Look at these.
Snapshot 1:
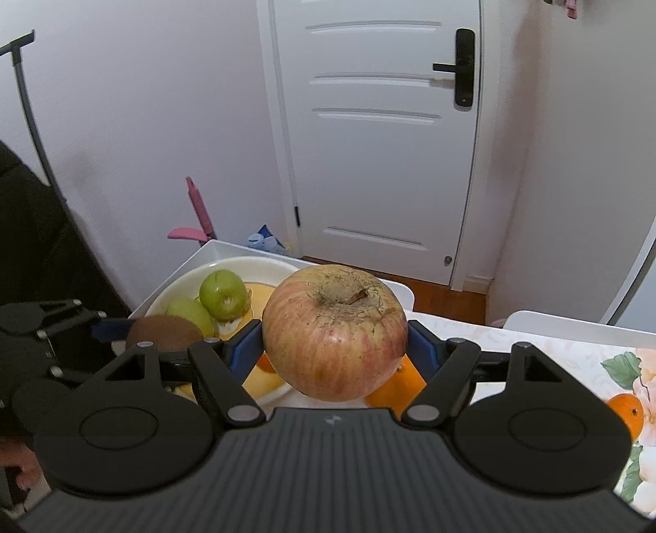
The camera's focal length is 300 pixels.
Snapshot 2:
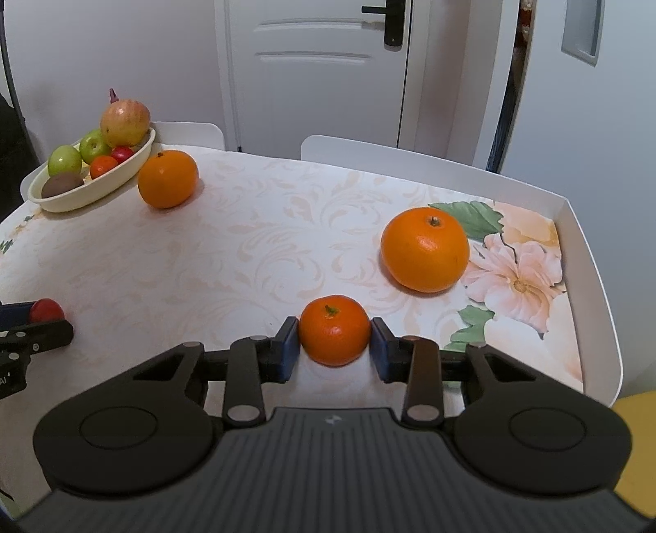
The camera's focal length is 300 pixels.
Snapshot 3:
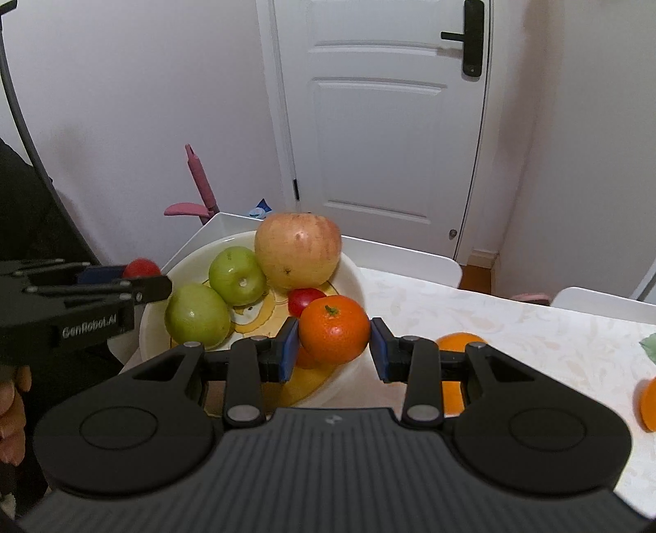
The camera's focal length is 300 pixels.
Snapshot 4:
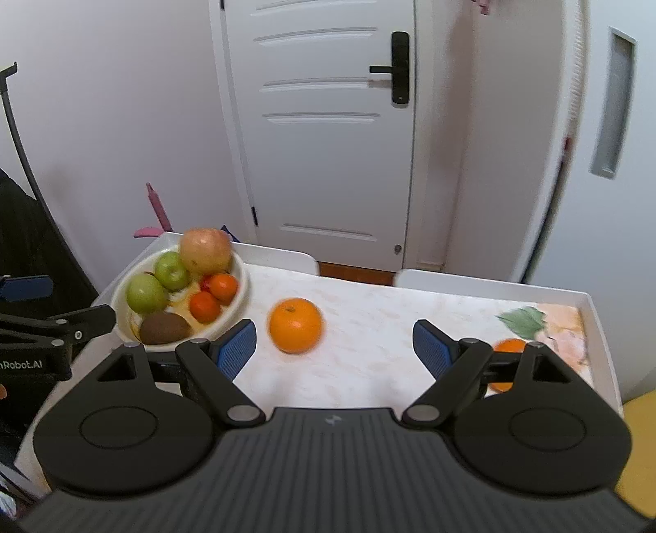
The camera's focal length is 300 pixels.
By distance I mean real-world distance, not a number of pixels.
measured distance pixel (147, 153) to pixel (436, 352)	42.5 in
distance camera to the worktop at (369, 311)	14.4 in
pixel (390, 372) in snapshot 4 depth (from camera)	11.7 in
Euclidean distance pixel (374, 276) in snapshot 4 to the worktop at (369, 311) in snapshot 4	46.7 in
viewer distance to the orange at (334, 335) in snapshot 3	4.8 in
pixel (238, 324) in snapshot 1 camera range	12.5 in
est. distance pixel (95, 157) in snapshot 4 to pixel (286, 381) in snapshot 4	33.3 in
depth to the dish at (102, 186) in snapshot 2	10.1 in
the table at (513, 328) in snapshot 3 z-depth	9.5 in
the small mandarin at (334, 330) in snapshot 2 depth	4.9 in
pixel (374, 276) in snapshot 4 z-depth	60.5 in
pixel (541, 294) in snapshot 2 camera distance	7.5 in
